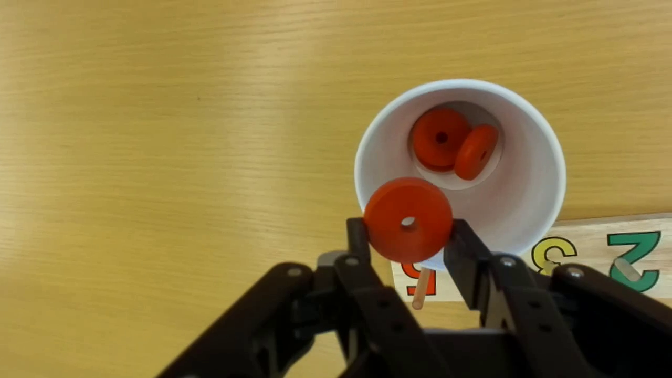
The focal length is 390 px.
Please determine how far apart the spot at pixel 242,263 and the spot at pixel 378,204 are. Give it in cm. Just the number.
22.7

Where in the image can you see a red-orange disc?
405,202

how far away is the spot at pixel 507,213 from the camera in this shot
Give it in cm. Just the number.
19.8

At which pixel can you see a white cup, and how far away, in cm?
541,183, 17.6cm

